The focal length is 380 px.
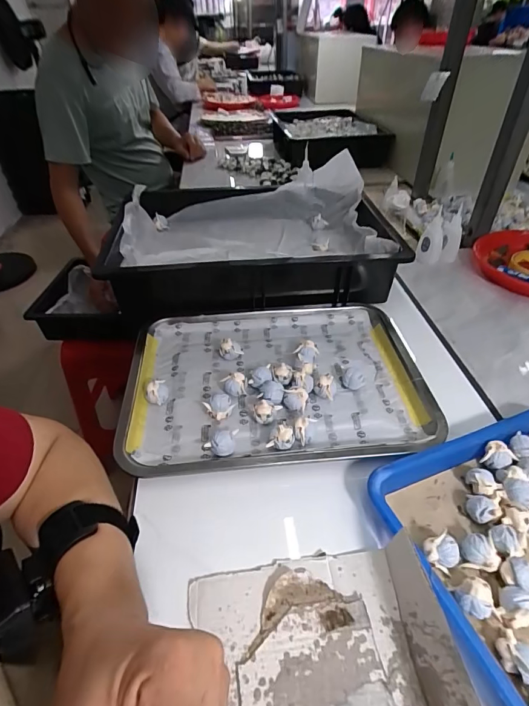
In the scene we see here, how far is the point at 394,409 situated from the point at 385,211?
57.6 centimetres

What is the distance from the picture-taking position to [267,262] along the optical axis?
554mm

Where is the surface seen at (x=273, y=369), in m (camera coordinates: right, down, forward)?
(0.011, 0.020, 0.465)

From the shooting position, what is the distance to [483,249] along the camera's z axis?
0.73 metres

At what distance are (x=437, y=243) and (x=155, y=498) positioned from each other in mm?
635

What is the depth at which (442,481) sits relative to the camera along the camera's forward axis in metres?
0.37

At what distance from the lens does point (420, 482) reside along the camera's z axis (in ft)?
1.21

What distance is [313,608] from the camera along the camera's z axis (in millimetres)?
292

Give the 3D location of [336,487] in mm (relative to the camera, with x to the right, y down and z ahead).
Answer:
(72, 133, 380)

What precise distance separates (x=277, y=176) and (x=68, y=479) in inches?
60.11

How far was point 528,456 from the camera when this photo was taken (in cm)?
36.8

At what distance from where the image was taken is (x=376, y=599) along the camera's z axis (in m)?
0.30

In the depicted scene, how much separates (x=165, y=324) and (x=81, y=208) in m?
0.83

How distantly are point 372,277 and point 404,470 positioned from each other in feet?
1.03

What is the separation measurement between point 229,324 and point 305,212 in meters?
0.41

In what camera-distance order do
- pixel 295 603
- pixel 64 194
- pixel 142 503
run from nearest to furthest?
pixel 295 603
pixel 142 503
pixel 64 194

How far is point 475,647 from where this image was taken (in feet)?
0.84

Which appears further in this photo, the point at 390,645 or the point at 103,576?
the point at 390,645

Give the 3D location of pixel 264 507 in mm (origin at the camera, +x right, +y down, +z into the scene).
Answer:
(0, 152, 375)

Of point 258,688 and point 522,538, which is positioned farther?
point 522,538

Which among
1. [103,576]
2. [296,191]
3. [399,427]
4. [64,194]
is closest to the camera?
[103,576]

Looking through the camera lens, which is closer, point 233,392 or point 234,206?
point 233,392

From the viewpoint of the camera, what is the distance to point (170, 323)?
0.57m
